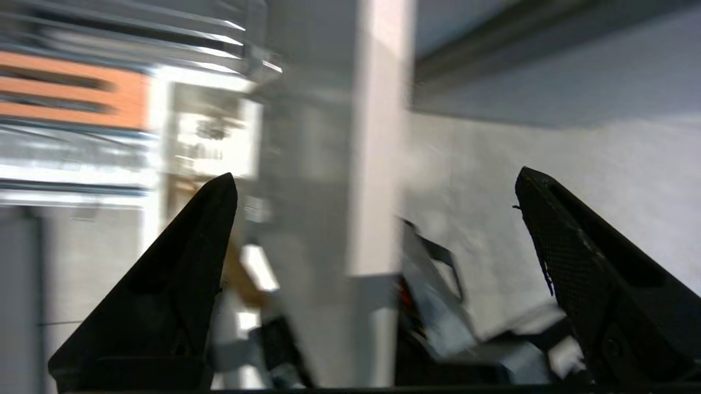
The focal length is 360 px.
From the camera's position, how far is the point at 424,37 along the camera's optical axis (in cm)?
63.2

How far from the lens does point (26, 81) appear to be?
0.910 feet

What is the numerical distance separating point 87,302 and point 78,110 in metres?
0.715

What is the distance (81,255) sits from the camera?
78.9cm

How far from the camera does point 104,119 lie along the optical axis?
296 mm

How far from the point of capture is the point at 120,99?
0.298 m

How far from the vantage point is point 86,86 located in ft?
0.950

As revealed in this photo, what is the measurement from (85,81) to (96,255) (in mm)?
657

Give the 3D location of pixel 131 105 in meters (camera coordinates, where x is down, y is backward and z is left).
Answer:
(-0.080, -0.301, 0.182)

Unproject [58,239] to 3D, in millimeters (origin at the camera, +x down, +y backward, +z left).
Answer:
(85, -772, 624)

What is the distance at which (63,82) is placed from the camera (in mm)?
285

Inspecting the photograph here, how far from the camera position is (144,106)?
12.04 inches

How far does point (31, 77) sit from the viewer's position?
27.8 cm

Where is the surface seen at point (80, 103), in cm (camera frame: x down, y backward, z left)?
(-7.9, -29.0, 21.7)
